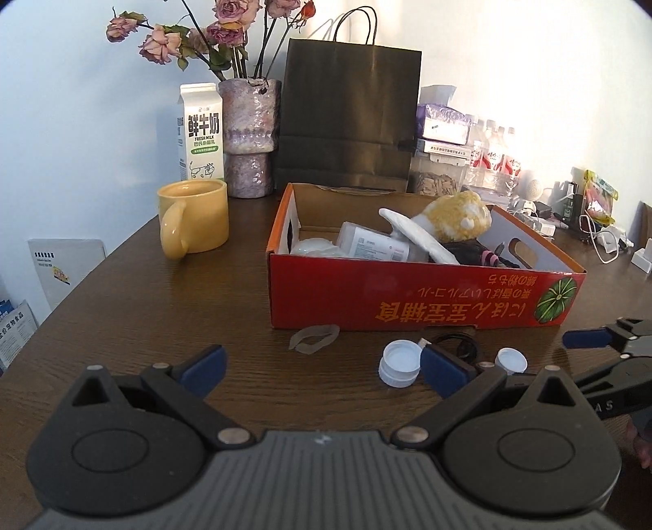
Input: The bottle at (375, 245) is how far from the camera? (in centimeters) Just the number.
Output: 28.2
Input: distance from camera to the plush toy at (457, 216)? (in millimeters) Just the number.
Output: 305
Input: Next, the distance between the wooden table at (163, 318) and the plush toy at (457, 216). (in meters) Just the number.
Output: 0.315
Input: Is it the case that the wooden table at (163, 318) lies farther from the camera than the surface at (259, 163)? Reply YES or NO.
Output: NO.
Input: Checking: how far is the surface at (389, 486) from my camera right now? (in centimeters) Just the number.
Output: 4.3
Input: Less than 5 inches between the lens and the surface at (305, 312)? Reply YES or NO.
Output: NO.
